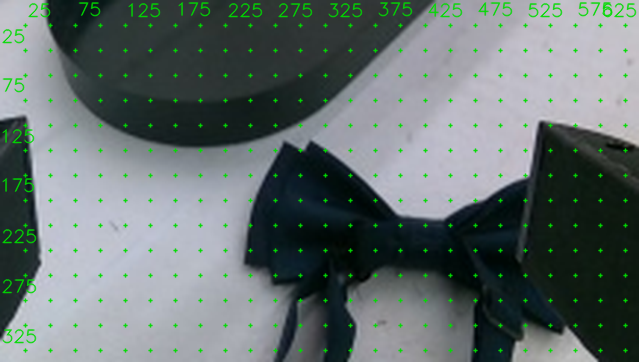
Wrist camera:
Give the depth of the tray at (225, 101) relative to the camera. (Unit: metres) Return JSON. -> {"estimate_m": 0.250}
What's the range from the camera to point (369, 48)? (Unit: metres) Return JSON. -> {"estimate_m": 0.291}
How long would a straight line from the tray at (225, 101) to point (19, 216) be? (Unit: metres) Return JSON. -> {"estimate_m": 0.166}
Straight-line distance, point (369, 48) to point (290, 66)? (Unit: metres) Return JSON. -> {"estimate_m": 0.038}
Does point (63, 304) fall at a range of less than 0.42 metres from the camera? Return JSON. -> {"estimate": true}
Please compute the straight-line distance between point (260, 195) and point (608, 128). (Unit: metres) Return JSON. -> {"estimate_m": 0.151}
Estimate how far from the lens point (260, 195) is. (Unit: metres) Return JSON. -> {"estimate_m": 0.243}
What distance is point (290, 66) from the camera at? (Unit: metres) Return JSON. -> {"estimate_m": 0.301}
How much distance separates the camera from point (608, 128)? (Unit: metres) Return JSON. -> {"estimate_m": 0.288}
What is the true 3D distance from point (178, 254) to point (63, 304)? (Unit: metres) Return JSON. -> {"estimate_m": 0.046}
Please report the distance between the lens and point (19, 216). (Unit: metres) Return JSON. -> {"estimate_m": 0.088}
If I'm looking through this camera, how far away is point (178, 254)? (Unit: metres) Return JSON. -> {"estimate_m": 0.243}
